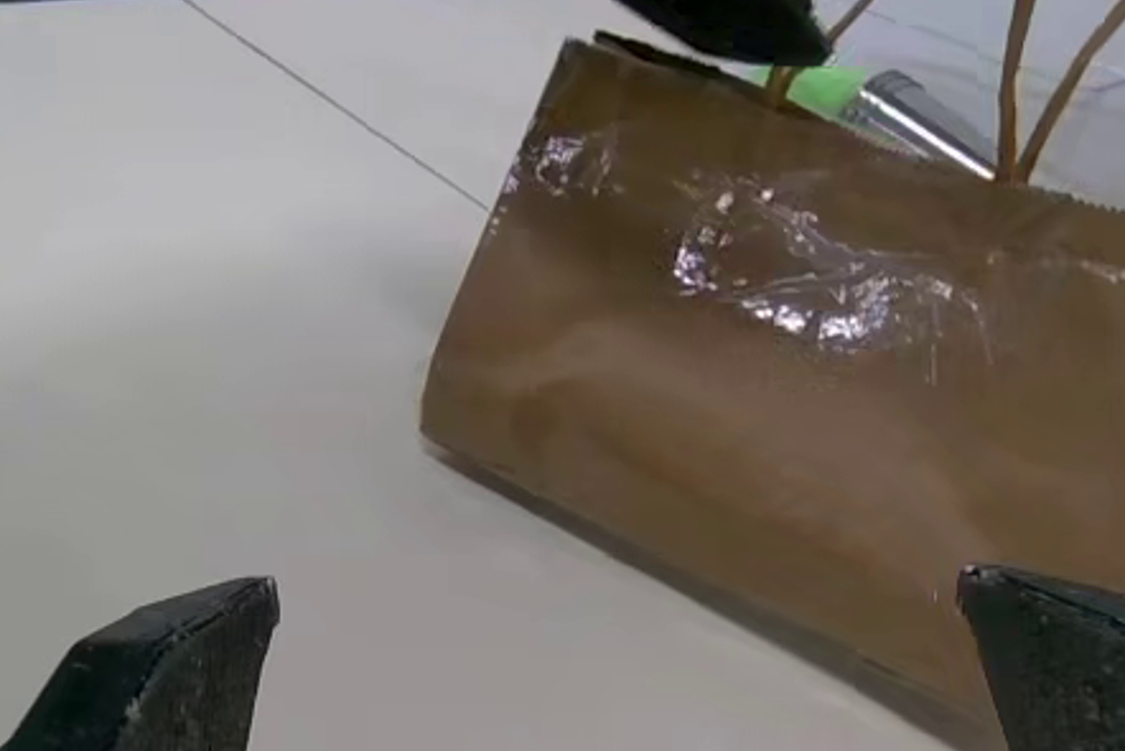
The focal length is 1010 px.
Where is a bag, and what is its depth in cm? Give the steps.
Position in the image: (838, 413)
Edges: (713, 594), (929, 162)
Apparent size = √((929 − 713)² + (594 − 162)²) = 483 px
True size ≈ 12.8 cm
Distance from the camera = focal length × true size ÷ apparent size = 1010 × 12.8 ÷ 483 = 26.8 cm
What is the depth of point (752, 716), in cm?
26.1
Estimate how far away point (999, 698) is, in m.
0.10
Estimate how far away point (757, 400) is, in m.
0.27
